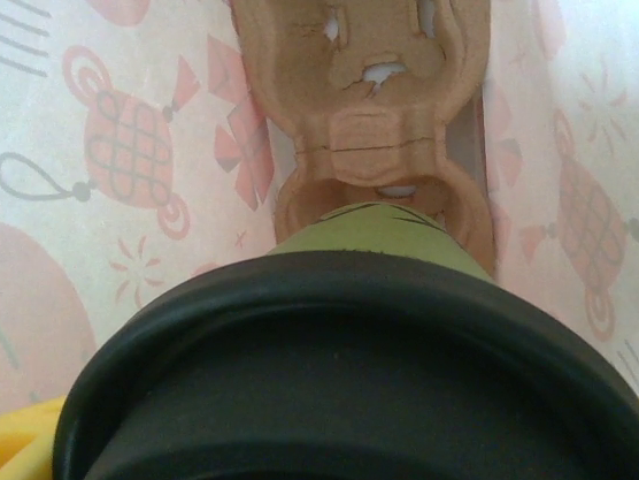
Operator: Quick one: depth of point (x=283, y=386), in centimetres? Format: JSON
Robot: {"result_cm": 5.3}
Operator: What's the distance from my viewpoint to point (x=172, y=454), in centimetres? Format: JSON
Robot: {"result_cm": 4.9}
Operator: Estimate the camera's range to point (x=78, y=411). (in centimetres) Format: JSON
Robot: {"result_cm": 6.7}
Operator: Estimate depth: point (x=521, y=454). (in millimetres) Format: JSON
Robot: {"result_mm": 50}
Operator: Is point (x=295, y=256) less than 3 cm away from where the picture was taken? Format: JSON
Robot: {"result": false}
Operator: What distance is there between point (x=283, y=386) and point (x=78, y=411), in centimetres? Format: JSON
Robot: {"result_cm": 3.5}
